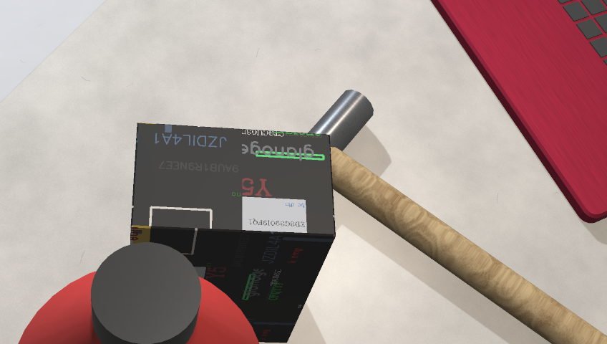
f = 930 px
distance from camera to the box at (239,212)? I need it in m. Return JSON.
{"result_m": 0.450}
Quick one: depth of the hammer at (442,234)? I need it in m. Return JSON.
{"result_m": 0.613}
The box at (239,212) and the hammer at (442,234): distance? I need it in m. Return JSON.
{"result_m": 0.205}
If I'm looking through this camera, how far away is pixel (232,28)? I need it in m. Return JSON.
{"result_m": 0.701}
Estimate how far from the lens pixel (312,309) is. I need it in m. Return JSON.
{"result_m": 0.599}
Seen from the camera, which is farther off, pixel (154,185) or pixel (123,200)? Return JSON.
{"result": "pixel (123,200)"}
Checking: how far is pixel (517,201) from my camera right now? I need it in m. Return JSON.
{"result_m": 0.667}
